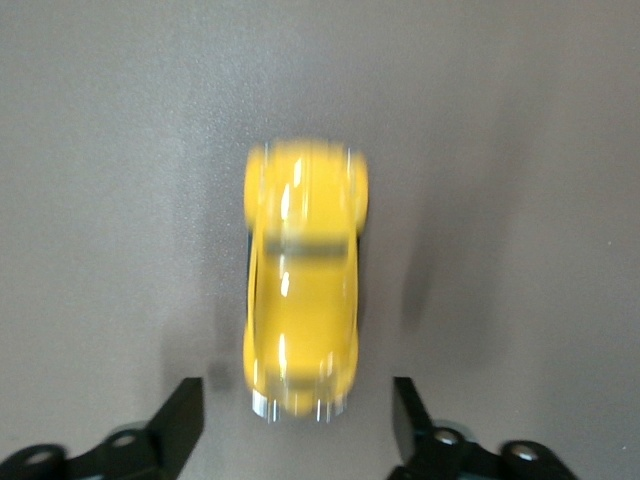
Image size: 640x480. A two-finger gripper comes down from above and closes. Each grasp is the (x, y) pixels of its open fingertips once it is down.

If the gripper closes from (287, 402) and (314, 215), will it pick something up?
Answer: No

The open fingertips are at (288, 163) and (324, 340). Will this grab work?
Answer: No

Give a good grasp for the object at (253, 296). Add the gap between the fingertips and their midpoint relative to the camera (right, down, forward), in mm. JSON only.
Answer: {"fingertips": [[224, 273], [381, 276]], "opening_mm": 61, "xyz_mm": [-8, 12, 152]}

